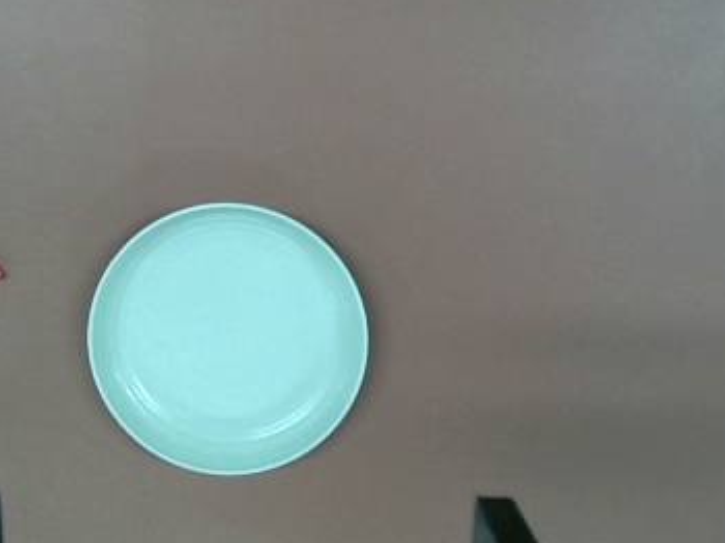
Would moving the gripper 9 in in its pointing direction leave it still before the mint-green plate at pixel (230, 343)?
yep
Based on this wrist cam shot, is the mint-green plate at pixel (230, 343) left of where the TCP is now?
yep
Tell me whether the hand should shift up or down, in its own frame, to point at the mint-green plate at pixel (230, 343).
down
